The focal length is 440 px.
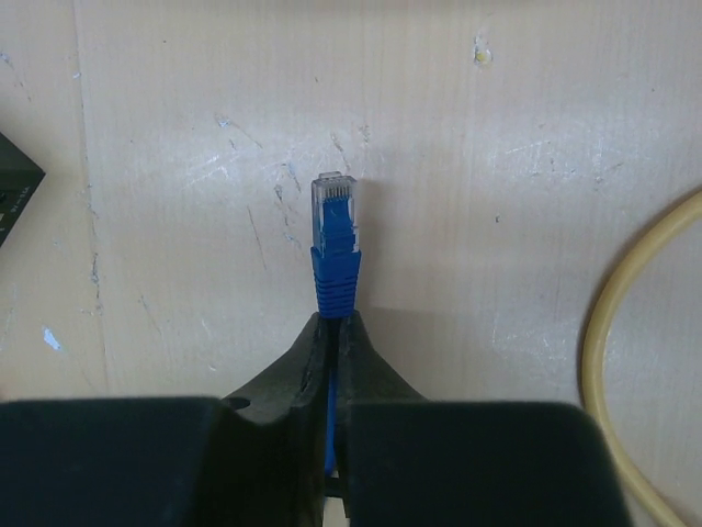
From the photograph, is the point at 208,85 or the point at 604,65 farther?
the point at 208,85

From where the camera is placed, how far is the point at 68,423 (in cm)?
3.3

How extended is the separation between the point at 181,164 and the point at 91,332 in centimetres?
7.7

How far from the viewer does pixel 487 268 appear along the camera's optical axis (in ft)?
0.46

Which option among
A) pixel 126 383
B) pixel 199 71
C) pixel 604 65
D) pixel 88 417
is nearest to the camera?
pixel 88 417

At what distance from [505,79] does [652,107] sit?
0.04 metres

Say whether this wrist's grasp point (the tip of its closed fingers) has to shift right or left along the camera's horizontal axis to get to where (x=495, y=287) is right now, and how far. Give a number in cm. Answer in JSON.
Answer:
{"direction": "right", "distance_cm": 5.1}

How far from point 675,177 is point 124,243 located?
0.18 m

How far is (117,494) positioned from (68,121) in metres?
0.17

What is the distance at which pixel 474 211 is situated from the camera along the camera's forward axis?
0.451 feet

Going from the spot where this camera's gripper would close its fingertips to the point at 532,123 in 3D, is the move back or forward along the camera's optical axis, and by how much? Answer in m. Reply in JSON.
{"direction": "back", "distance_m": 0.018}

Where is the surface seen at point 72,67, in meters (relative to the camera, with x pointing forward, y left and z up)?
(0.153, 0.100, 0.071)

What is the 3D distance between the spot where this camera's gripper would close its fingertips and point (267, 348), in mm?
29

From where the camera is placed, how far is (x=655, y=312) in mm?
133

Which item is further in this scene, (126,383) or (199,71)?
(126,383)

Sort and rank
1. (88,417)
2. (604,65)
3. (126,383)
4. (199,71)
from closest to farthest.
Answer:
1. (88,417)
2. (604,65)
3. (199,71)
4. (126,383)

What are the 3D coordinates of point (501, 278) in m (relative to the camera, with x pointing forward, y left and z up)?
(0.139, -0.048, -0.004)

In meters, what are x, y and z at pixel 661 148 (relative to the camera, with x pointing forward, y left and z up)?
(0.126, -0.091, 0.035)

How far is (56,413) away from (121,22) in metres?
0.16

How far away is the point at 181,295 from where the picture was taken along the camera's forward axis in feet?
0.52

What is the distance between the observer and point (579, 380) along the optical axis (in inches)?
5.51

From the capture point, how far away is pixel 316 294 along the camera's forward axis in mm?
137

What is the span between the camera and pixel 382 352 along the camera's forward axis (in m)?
0.15

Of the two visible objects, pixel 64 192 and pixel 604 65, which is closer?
pixel 604 65

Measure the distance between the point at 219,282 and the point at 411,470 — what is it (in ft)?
0.45

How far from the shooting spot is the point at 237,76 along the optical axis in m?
0.14

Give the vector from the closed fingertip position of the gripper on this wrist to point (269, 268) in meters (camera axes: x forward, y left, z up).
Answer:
(0.003, 0.024, 0.019)
